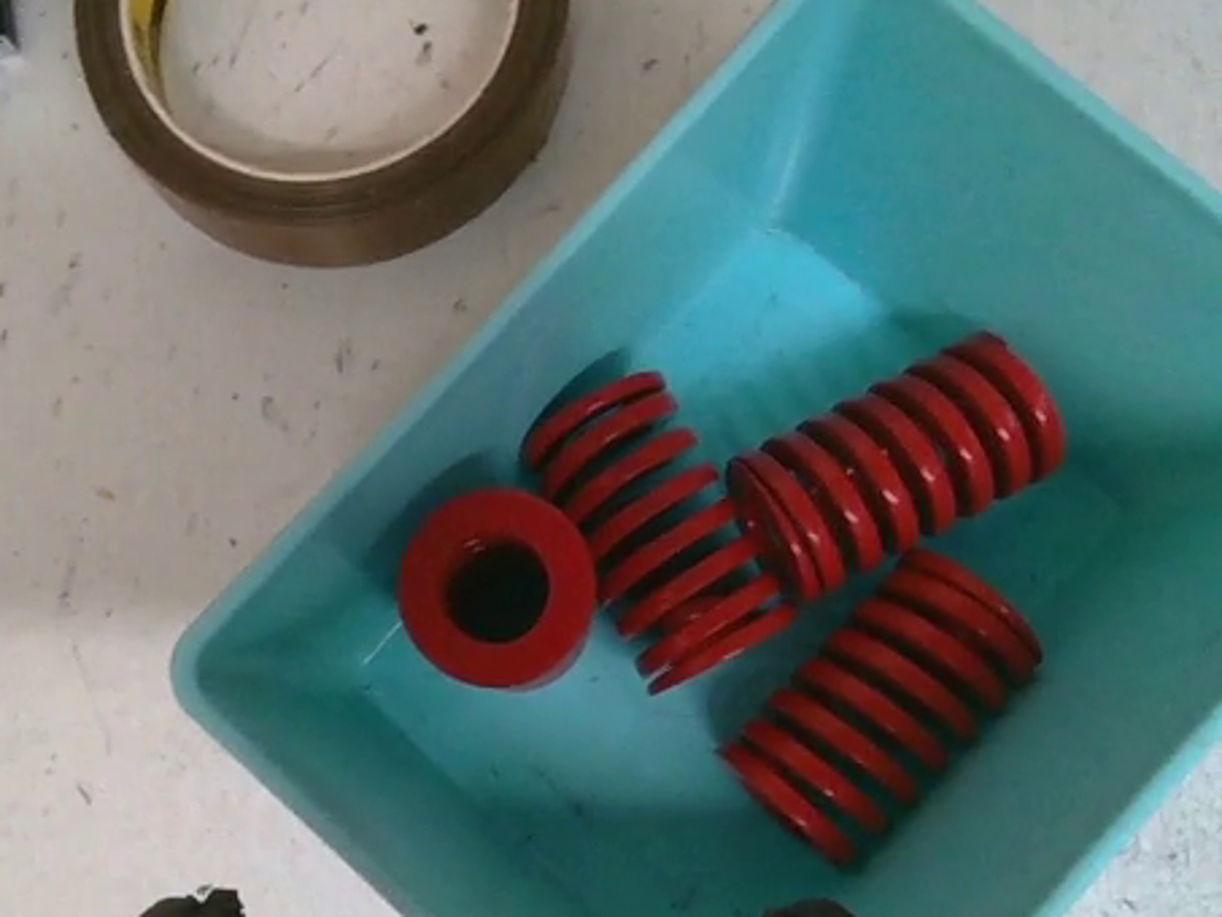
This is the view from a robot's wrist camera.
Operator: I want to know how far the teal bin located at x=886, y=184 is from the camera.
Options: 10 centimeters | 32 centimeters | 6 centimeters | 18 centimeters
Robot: 18 centimeters
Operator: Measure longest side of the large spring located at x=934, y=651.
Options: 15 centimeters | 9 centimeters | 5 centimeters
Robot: 5 centimeters
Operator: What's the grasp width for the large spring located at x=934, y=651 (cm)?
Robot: 3 centimeters.
